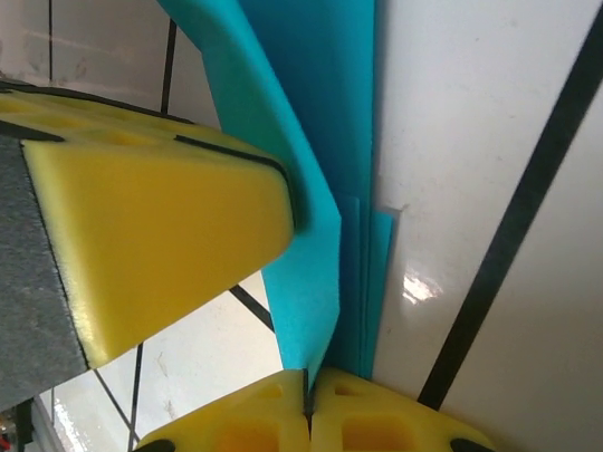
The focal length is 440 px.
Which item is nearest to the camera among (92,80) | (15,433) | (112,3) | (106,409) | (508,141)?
(508,141)

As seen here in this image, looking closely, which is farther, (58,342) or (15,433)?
(15,433)

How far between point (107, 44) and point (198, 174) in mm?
106

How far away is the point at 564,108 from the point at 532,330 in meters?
0.031

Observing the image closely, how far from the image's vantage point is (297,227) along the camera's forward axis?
0.084 meters

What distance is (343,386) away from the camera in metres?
0.081

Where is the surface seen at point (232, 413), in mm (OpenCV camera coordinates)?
(-11, 31, 71)

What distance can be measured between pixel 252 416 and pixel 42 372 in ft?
0.113

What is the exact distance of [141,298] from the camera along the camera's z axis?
0.221 feet

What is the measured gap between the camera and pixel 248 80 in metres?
0.086

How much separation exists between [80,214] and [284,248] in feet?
0.109

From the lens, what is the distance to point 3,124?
6.3 cm

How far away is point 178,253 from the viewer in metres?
0.069

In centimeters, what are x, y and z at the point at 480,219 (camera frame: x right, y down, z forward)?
(2.7, -0.1, 6.6)

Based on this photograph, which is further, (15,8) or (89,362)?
(15,8)

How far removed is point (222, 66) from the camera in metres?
0.093

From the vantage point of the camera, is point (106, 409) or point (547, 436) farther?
point (106, 409)

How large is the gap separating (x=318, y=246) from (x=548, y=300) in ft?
0.123

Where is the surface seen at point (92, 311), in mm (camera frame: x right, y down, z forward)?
(-31, 13, 65)

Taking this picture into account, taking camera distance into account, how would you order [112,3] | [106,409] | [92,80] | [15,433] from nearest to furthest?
[112,3], [92,80], [106,409], [15,433]

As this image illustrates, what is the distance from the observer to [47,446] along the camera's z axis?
302 mm

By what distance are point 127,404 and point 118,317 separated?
13.7 cm

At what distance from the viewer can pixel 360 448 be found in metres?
0.072
